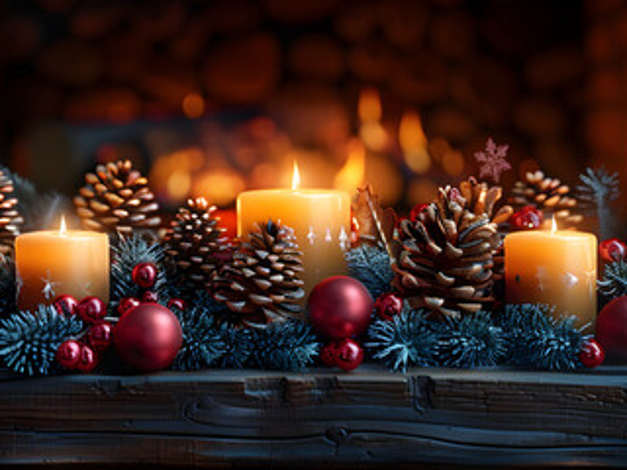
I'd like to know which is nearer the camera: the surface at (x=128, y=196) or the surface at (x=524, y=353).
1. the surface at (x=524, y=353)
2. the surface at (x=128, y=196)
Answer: 1
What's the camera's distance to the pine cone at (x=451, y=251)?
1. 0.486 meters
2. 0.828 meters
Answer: 2
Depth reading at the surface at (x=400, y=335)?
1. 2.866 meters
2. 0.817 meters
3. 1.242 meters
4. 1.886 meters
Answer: 2
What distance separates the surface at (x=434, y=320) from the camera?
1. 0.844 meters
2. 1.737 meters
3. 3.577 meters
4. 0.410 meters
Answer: 1
